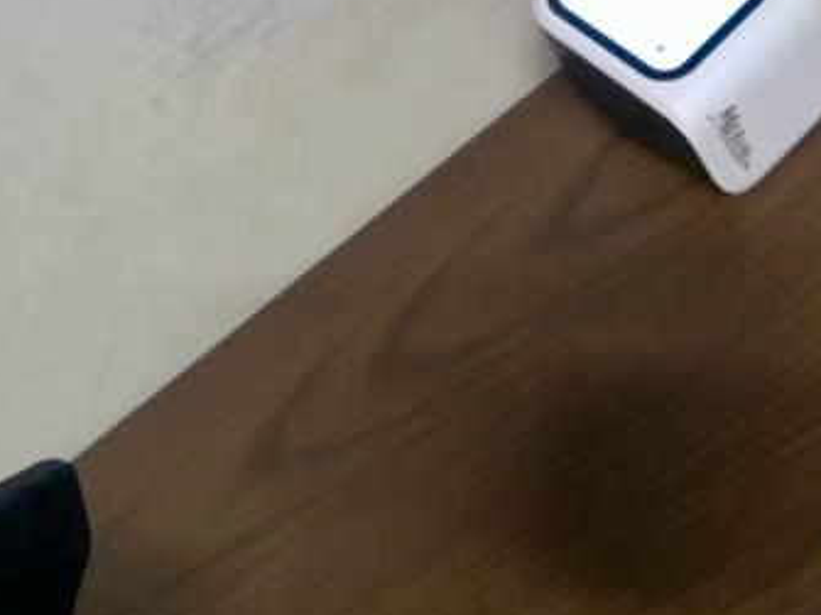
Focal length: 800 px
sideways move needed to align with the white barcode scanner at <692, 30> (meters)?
0.103 metres to the right

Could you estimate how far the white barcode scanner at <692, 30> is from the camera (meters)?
0.348 metres

